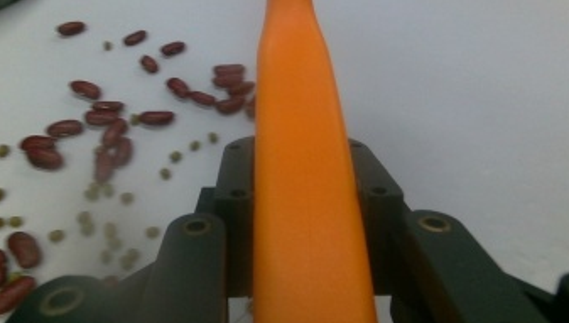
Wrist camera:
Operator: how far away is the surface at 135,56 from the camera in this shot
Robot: 20.1 centimeters
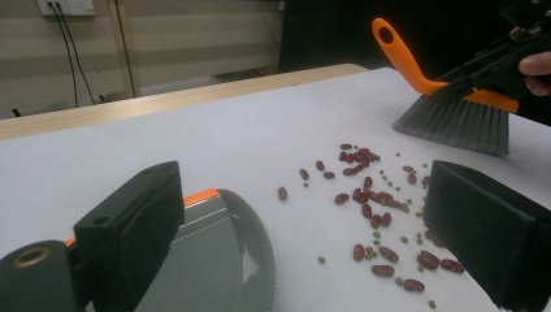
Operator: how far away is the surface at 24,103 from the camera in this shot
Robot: 112.3 centimeters
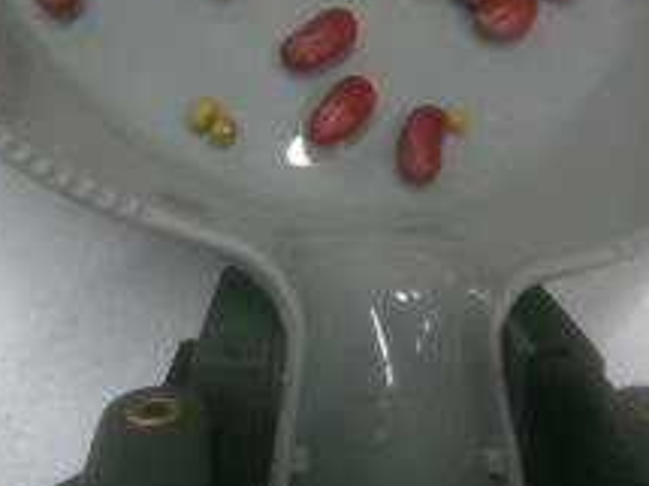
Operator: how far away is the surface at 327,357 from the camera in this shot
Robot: 7.8 centimeters
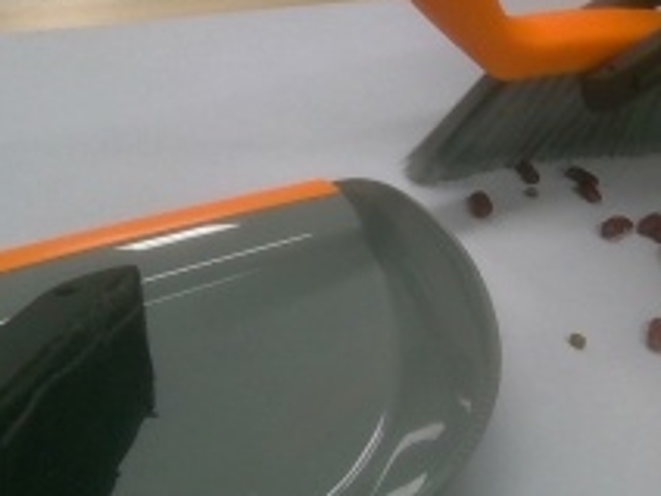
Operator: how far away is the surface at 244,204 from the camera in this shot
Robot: 25.5 centimeters
